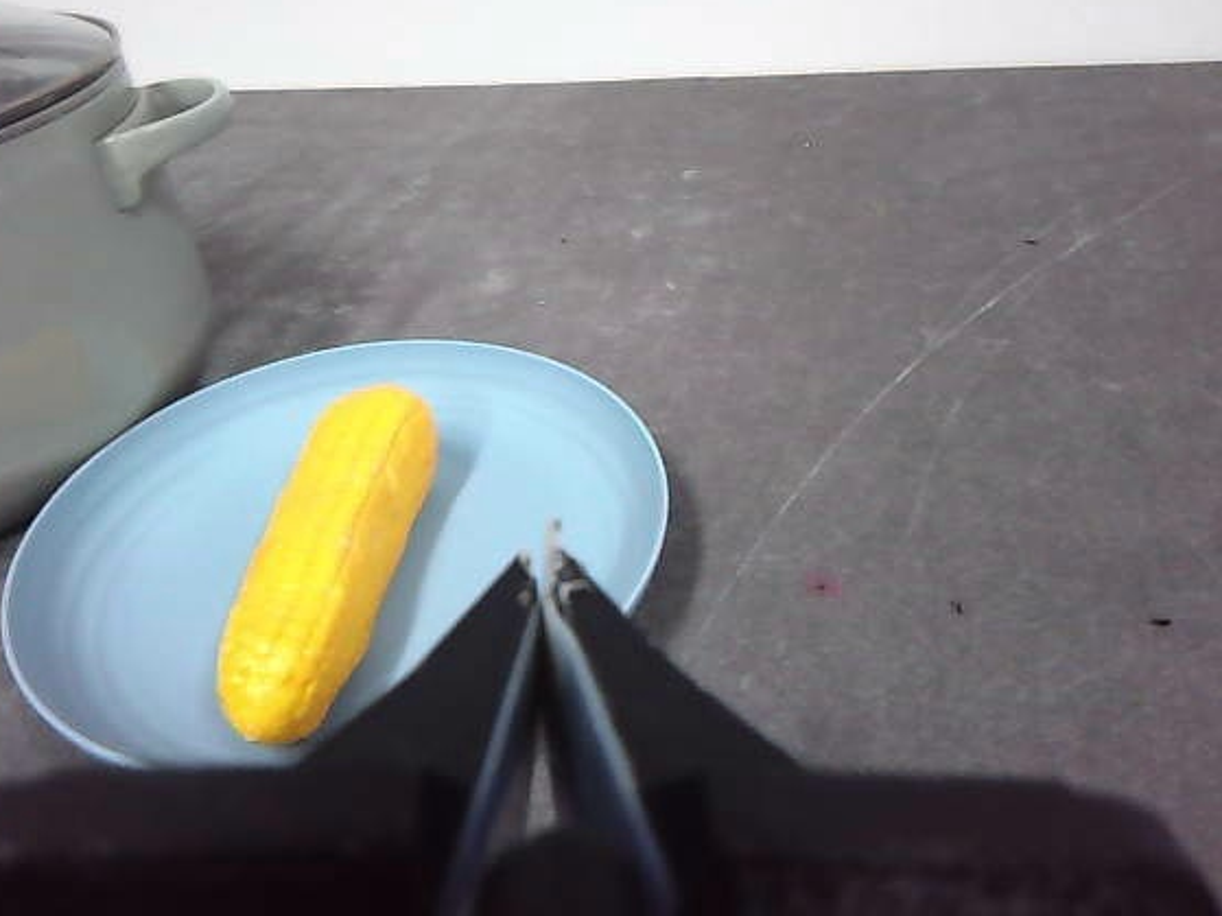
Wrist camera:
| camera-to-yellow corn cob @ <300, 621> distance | 25.4 cm. |
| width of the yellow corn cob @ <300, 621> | 3.8 cm. |
